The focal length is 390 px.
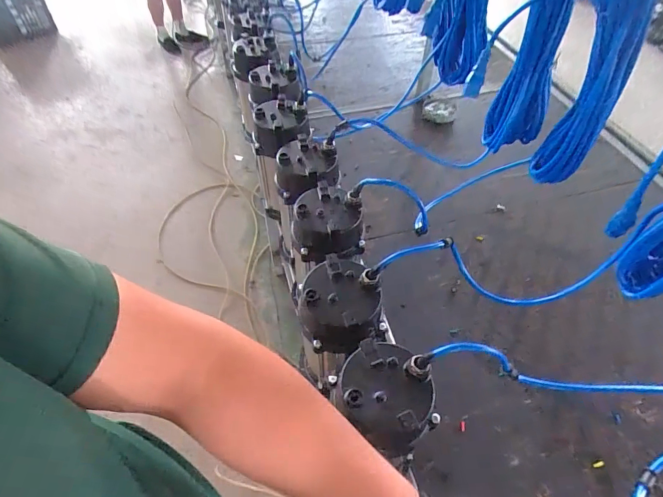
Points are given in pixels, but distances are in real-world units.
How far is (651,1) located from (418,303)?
1.900 ft

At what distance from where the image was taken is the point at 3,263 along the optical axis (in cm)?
22.9

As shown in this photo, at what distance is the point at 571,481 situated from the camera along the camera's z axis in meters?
0.629

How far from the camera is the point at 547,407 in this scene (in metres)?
0.686

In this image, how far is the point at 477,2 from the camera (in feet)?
2.197

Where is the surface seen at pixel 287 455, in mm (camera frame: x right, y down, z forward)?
(-36, 171, 324)

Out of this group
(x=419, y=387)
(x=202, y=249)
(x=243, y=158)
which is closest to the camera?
(x=419, y=387)

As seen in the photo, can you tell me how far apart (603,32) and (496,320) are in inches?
21.00

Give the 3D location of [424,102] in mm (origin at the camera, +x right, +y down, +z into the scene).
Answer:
(309, -481, 1296)

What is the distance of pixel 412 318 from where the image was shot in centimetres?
81.0

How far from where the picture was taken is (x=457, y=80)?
32.25 inches

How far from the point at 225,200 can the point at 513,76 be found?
1.710m

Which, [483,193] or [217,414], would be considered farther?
[483,193]

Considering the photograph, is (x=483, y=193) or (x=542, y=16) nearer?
(x=542, y=16)

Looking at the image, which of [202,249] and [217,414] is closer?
[217,414]

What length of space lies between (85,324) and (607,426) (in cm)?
80.0

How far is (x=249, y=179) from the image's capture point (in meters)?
2.179

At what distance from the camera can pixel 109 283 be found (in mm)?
282

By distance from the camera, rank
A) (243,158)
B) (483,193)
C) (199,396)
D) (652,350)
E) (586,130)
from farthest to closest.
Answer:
(243,158) → (483,193) → (652,350) → (586,130) → (199,396)

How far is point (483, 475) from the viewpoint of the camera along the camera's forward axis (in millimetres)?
645

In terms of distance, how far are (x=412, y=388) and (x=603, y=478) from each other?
1.406ft

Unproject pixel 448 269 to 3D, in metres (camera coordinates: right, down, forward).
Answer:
(0.253, 0.045, 0.847)

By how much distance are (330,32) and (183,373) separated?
1661 millimetres
